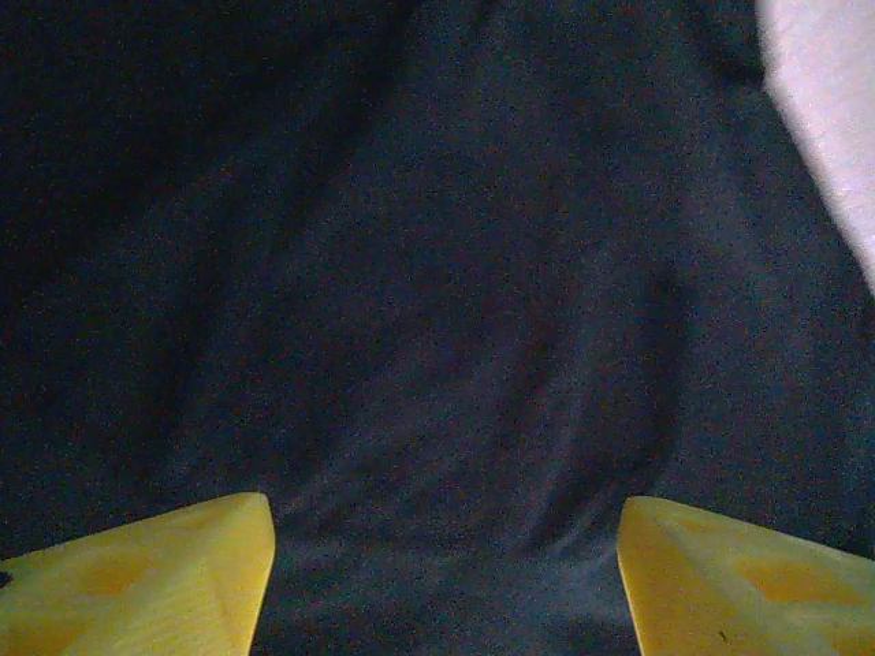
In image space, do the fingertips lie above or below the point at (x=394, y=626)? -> above
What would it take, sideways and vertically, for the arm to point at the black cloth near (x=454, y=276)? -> 0.3 cm to the right / 0.9 cm up
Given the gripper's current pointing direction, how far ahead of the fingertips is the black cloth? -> 9.3 cm
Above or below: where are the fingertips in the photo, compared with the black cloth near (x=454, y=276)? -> below
